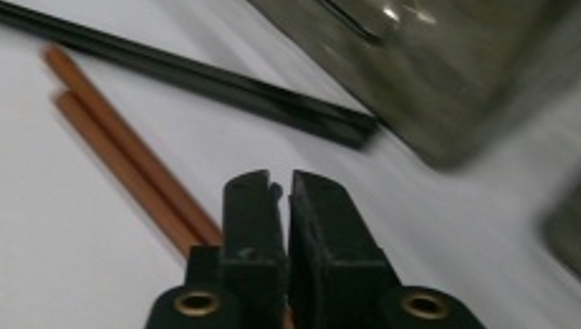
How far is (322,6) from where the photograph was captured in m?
0.182

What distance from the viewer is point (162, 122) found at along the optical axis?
0.631ft

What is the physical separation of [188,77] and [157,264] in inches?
2.78

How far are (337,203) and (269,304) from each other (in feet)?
0.077

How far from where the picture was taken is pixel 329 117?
0.188 meters

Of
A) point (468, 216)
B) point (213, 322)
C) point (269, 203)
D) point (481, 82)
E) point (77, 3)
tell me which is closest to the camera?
point (213, 322)

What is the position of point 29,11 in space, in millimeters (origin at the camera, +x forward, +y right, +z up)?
(212, -106, 62)

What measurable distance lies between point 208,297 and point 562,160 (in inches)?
6.09

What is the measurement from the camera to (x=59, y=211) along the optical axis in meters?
0.173

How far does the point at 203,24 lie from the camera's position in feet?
0.717

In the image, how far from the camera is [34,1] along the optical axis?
22.6 cm

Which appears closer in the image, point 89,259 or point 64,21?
point 89,259

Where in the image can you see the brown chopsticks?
(119,150)

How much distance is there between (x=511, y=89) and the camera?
0.153 m

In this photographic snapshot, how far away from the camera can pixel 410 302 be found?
0.071 m

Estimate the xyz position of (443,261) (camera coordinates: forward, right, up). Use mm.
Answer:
(168, 44, -29)

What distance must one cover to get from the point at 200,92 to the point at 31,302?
91 millimetres
